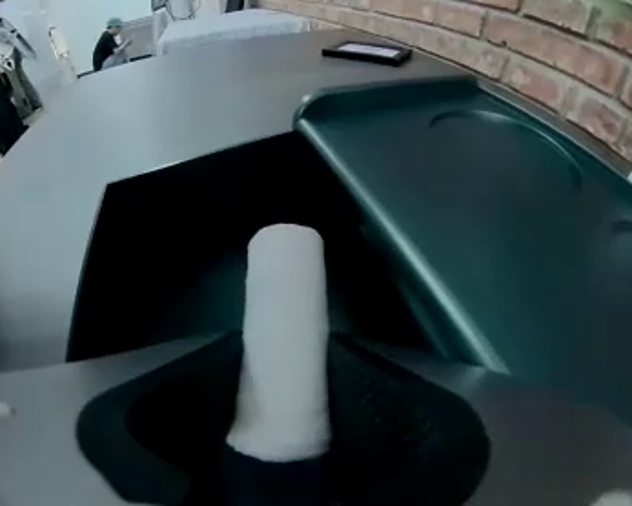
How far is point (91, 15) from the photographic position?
195.8 centimetres

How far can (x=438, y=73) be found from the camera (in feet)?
1.21

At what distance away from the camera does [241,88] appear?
33.4 cm

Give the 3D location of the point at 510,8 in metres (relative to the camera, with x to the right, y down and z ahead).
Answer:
(0.306, -0.342, 0.265)

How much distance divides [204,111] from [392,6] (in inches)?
20.51

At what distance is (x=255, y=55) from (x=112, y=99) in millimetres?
292

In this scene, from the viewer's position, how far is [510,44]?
11.81 inches

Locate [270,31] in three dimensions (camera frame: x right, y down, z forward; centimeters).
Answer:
(-15.4, -80.5, 79.2)

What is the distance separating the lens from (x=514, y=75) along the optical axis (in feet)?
1.06

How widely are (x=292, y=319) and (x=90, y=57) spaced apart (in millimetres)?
4479

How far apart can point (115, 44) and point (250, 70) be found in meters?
3.75

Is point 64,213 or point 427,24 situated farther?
point 427,24

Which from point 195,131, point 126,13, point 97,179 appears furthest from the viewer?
point 126,13

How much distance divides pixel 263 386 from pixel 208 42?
108.6 centimetres

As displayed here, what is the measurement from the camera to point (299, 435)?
0.290 feet

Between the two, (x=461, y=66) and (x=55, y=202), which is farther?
(x=461, y=66)

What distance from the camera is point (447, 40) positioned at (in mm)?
395

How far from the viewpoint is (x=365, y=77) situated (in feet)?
1.15

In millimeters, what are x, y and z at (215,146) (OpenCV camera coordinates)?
(-97, -102, 240)

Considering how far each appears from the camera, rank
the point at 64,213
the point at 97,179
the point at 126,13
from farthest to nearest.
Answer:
1. the point at 126,13
2. the point at 97,179
3. the point at 64,213

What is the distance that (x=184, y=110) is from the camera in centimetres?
29.8
